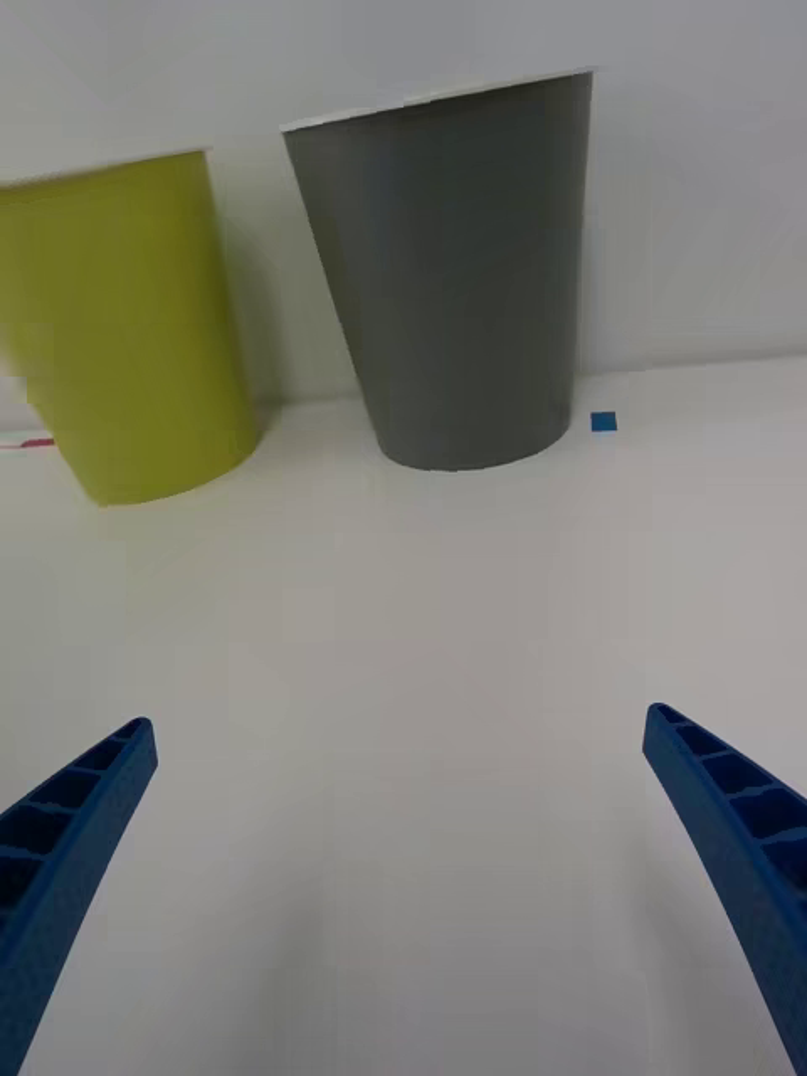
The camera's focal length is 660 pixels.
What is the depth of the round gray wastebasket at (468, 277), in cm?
40.7
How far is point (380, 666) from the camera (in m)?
0.320
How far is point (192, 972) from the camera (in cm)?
21.2
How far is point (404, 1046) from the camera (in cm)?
18.6
